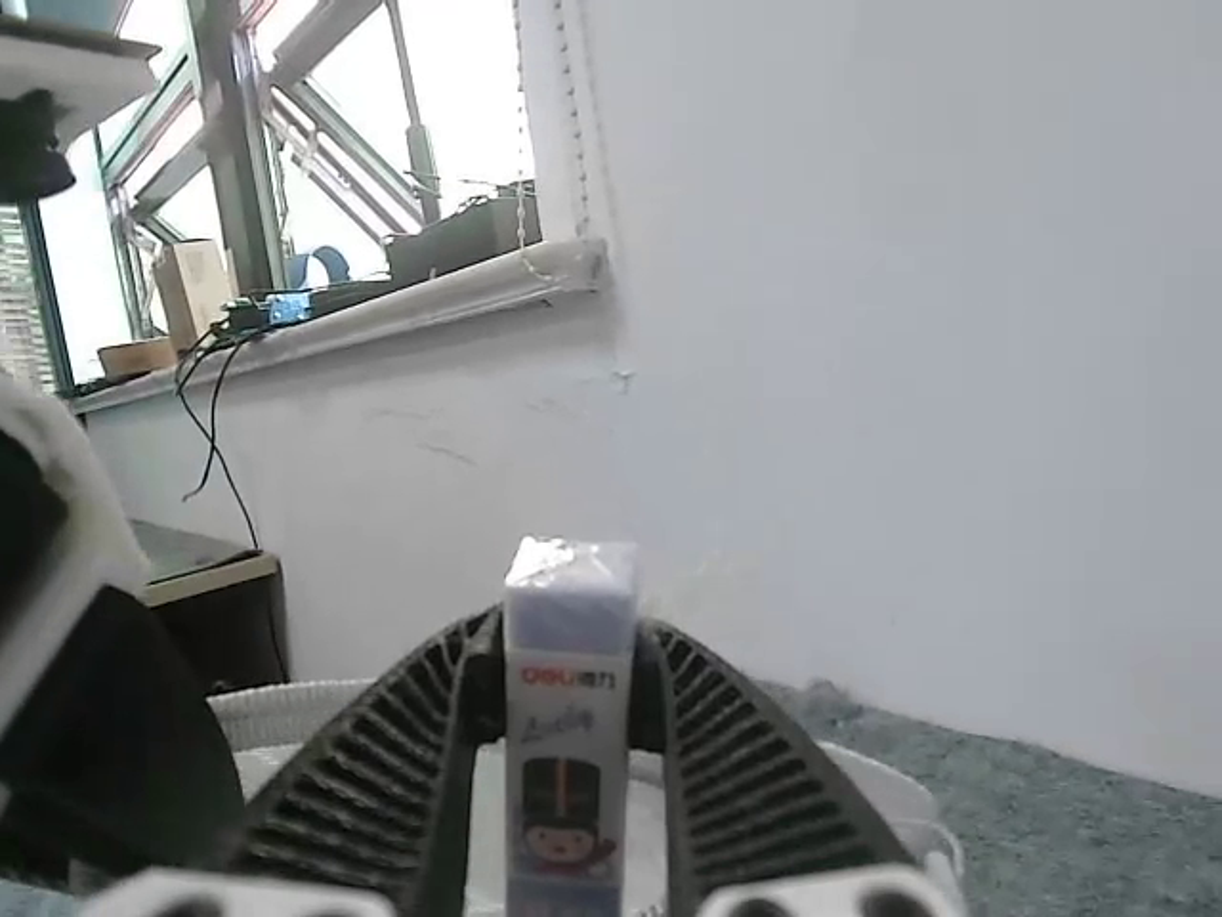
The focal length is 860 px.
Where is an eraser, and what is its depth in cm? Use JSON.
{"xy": [568, 767], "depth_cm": 12.0}
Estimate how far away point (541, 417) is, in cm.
58.9
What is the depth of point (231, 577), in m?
1.020
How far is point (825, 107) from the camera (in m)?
0.394
